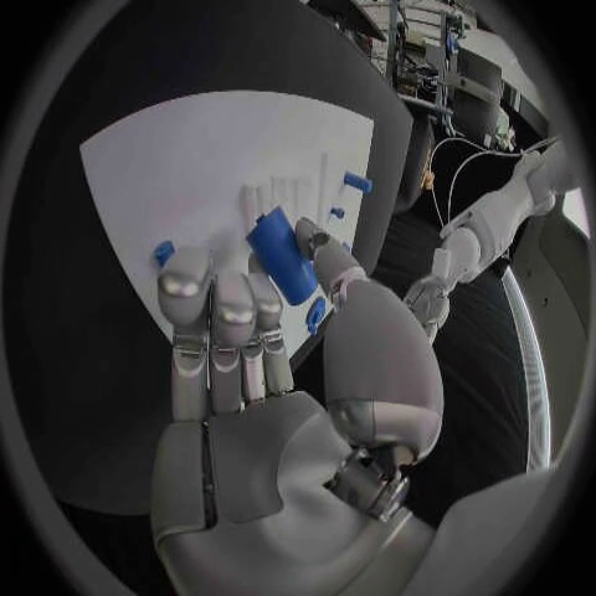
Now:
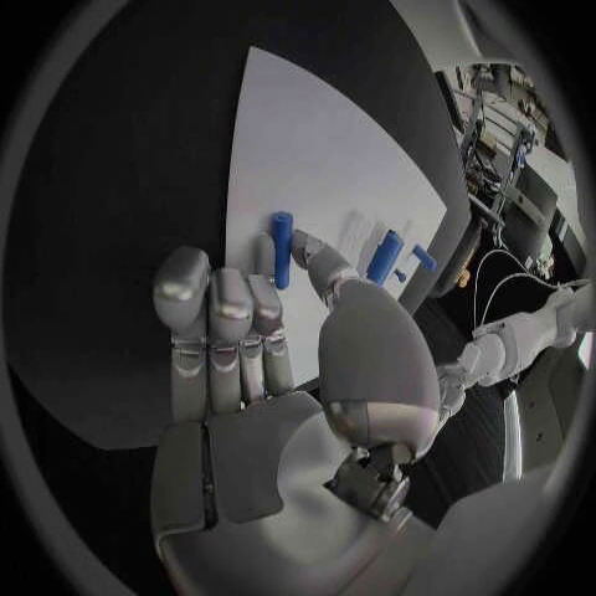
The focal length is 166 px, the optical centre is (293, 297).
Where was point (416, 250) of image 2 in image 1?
[347, 179]
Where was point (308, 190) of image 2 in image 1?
[182, 205]
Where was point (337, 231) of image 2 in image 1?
[234, 216]
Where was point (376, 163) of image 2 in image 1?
[247, 126]
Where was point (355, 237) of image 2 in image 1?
[255, 210]
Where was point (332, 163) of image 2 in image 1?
[193, 164]
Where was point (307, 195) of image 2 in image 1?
[183, 210]
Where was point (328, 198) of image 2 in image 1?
[206, 195]
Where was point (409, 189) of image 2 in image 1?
[307, 125]
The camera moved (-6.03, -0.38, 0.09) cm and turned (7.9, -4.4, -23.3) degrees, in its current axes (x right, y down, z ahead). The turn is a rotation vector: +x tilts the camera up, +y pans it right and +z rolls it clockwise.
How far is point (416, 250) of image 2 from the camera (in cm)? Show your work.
In image 1: (347, 179)
Lens distortion: too large to triangulate
Depth ≈ 22.5 cm
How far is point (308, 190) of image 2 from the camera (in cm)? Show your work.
In image 1: (182, 205)
Lens distortion: too large to triangulate
Depth ≈ 11.3 cm
